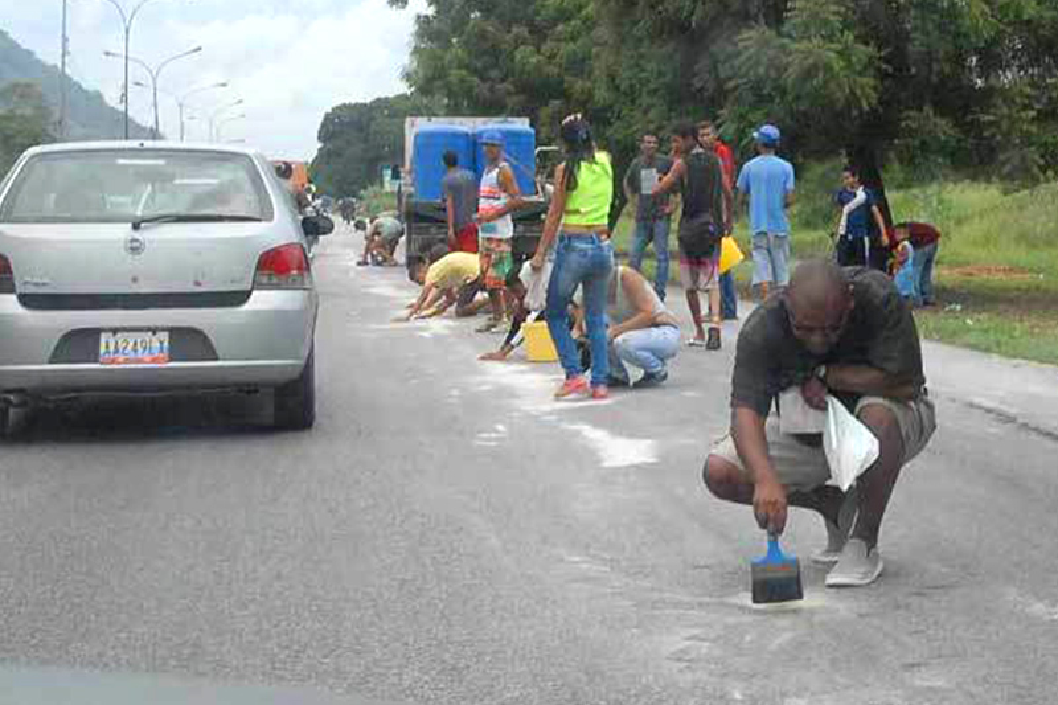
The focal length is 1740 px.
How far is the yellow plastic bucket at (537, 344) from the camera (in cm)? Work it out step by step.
Edges: (529, 321), (544, 363)
Actual size ≈ 34.8 cm
Apparent size = √((544 − 529)² + (363 − 321)²) = 45 px
Depth = focal length × actual size ÷ apparent size = 1740 × 34.8 ÷ 45 = 1345.6 cm
